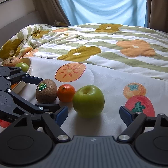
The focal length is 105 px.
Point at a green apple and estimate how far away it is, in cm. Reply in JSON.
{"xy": [88, 101], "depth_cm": 13.2}
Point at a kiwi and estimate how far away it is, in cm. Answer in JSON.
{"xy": [46, 91], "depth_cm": 18.9}
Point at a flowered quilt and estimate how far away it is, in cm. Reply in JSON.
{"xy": [119, 49], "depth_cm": 65.7}
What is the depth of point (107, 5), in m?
1.15
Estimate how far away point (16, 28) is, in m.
1.02
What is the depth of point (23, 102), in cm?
13.4
